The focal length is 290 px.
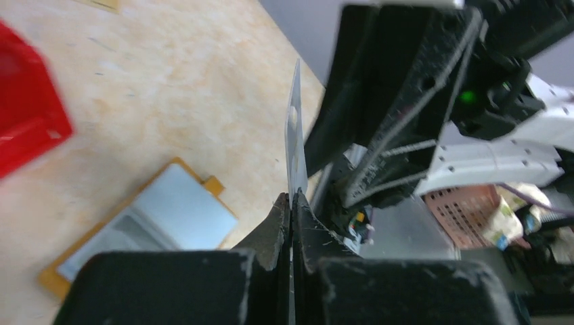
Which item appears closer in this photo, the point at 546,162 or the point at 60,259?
the point at 60,259

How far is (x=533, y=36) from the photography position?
205 mm

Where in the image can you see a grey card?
[296,128]

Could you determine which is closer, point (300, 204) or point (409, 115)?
point (300, 204)

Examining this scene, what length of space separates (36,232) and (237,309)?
0.267 metres

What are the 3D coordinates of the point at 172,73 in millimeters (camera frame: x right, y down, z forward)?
(-150, -113, 368)

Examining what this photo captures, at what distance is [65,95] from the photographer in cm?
26.8

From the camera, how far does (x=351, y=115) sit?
20.0 centimetres

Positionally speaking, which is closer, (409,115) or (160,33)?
(409,115)

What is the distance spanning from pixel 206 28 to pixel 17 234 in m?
0.356

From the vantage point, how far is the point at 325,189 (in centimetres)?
50.2

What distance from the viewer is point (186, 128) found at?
352 mm

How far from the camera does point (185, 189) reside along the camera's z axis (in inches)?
11.94

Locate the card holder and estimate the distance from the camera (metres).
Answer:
[162, 213], 0.284 metres

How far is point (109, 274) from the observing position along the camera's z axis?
0.105 feet

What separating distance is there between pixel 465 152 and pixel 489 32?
241mm

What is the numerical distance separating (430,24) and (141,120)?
0.935 feet

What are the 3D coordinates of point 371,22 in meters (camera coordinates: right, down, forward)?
(0.050, -0.087, 0.181)

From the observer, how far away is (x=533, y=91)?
0.966ft
